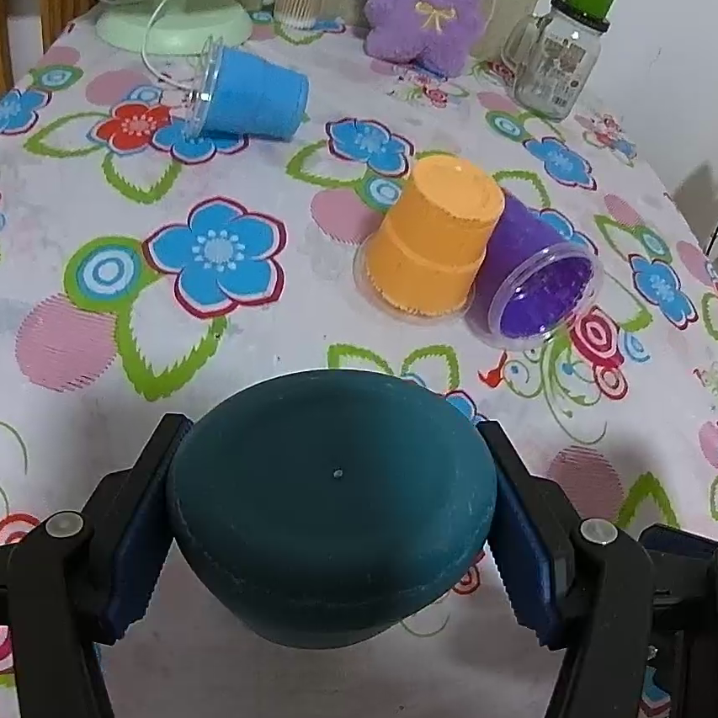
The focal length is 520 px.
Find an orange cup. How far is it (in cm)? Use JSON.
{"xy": [427, 251], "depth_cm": 26.8}
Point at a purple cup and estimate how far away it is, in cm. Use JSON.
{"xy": [529, 311], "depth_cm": 32.1}
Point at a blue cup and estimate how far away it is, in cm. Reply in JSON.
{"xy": [244, 95], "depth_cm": 34.5}
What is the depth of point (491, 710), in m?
0.16
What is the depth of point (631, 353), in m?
0.33
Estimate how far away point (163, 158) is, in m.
0.35
